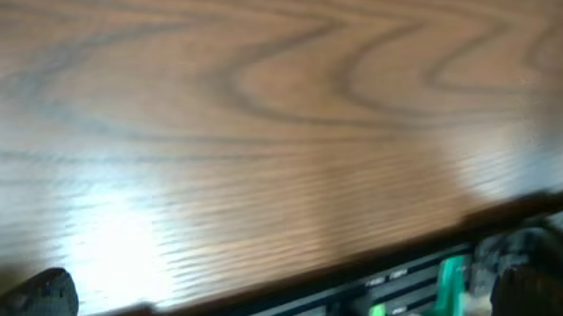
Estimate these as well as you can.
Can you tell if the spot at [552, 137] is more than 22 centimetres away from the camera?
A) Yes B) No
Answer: A
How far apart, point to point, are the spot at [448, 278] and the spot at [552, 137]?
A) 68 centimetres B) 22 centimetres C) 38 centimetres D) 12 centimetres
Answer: B
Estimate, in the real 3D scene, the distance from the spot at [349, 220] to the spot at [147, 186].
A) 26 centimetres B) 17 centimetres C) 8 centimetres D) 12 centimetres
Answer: B
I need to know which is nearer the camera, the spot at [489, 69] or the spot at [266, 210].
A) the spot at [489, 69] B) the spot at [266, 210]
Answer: B
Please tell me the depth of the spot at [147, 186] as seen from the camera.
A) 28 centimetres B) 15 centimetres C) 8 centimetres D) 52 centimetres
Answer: A
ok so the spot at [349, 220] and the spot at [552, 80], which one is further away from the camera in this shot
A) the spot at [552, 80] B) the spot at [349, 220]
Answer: A
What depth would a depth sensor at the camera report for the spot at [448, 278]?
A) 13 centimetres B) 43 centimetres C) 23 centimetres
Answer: B
